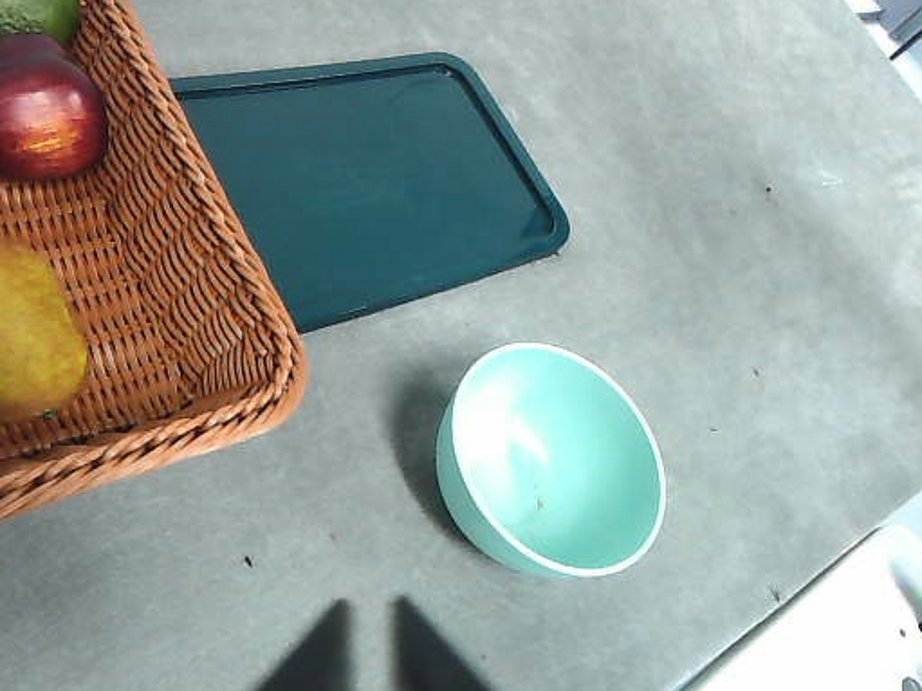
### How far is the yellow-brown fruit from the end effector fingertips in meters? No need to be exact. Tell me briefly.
approx 0.24 m

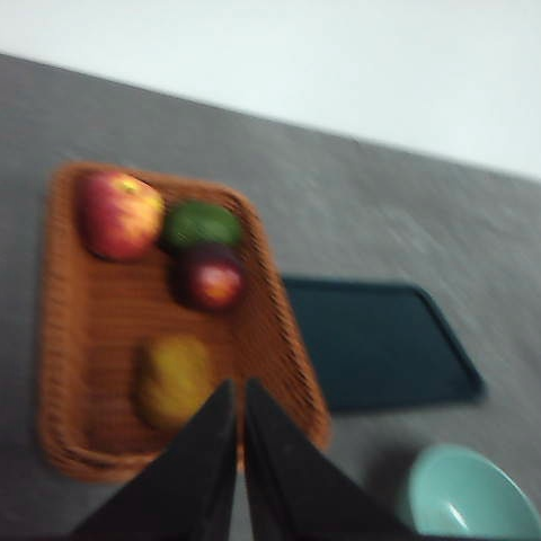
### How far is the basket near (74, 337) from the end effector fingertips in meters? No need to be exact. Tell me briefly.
approx 0.28 m

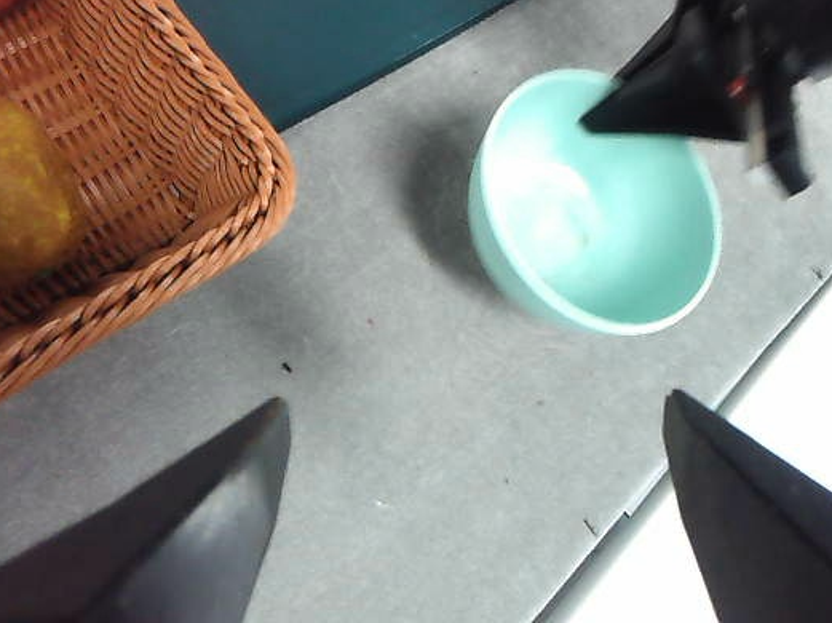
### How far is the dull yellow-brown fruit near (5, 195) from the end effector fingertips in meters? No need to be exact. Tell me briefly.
approx 0.23 m

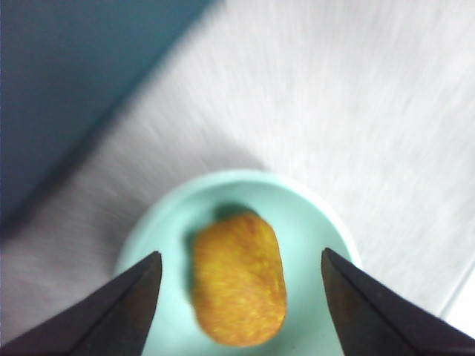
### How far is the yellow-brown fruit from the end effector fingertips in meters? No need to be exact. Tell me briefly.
approx 0.05 m

